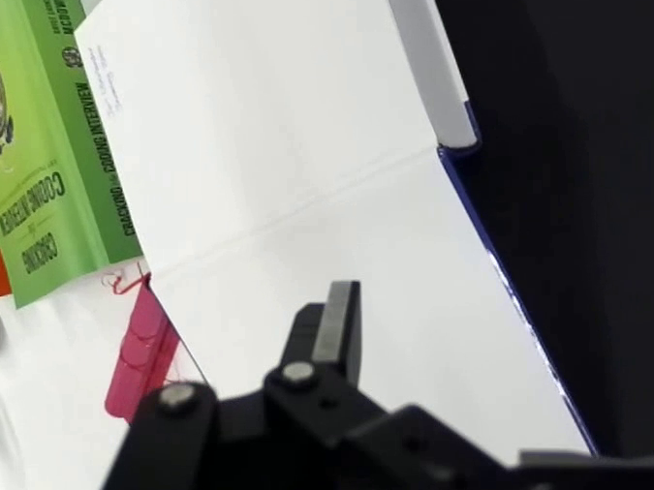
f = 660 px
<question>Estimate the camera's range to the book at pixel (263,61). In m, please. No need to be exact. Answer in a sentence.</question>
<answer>The book at pixel (263,61) lies at roughly 0.34 metres from the camera.</answer>
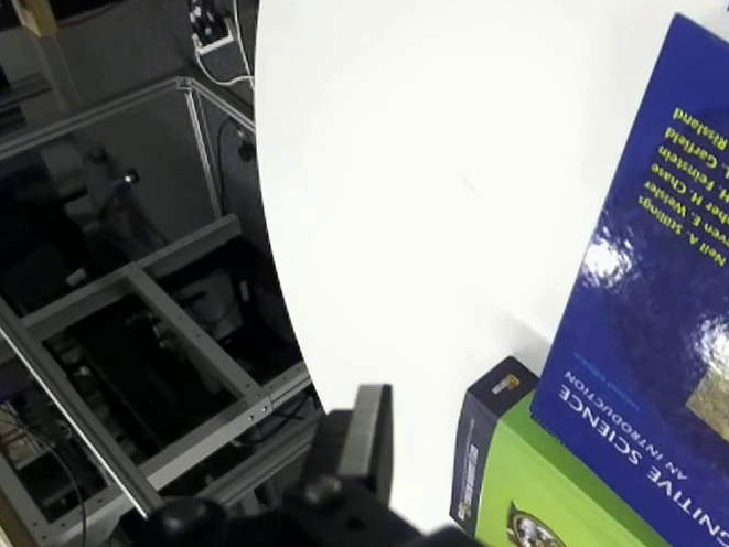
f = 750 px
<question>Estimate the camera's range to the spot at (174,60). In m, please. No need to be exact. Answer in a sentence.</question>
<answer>The spot at (174,60) lies at roughly 2.66 metres from the camera.</answer>
